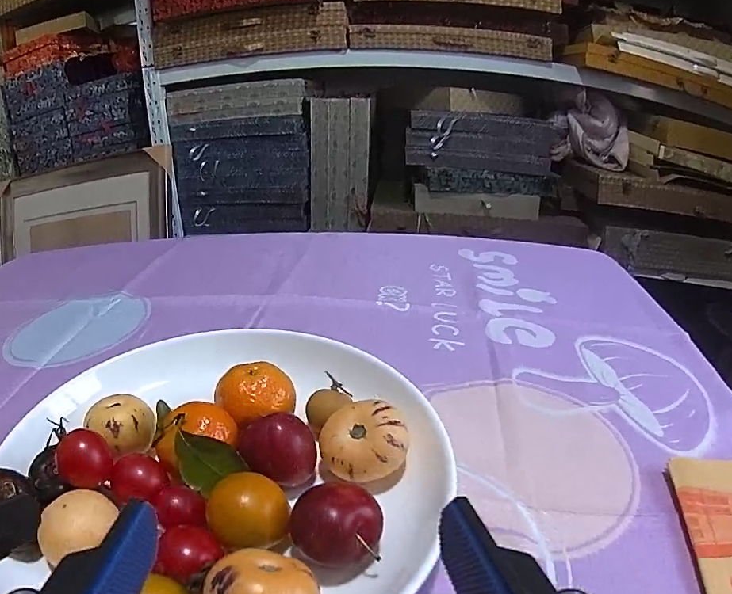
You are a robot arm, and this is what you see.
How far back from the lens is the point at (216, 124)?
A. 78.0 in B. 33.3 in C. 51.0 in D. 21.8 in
C
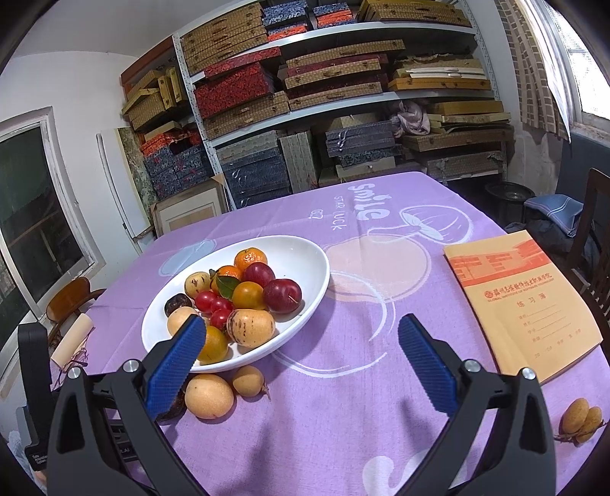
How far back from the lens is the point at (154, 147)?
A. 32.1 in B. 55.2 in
B
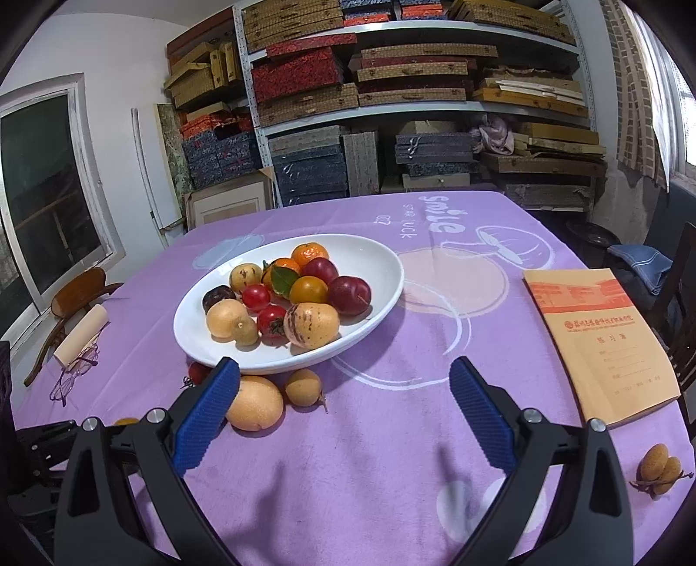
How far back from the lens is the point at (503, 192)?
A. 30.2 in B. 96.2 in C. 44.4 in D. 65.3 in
C
